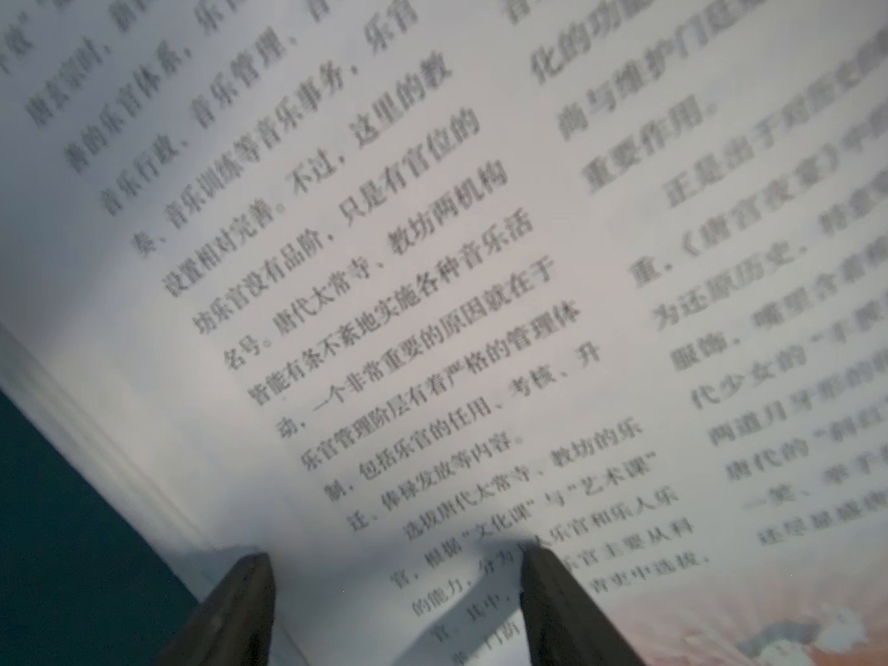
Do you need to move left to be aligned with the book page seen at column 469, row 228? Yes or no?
No
